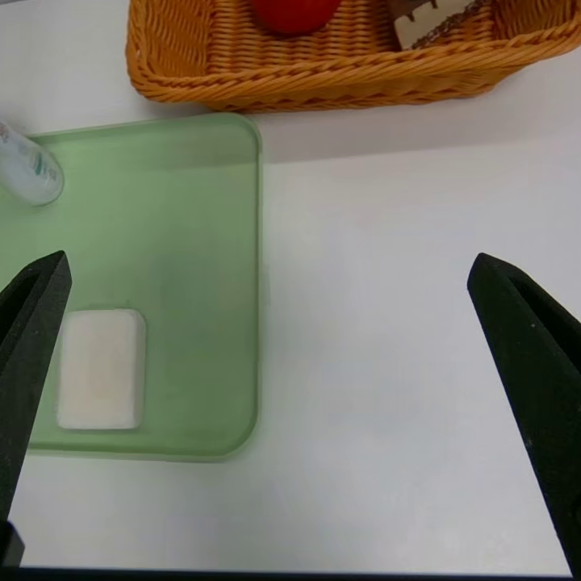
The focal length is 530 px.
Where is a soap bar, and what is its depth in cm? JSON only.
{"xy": [101, 369], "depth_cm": 37.3}
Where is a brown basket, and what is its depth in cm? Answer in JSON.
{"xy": [205, 57], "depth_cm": 44.4}
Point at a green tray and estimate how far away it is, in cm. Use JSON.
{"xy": [151, 223], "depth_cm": 42.5}
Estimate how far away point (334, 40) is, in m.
0.422
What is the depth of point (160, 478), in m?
0.372
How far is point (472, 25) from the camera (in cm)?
40.1
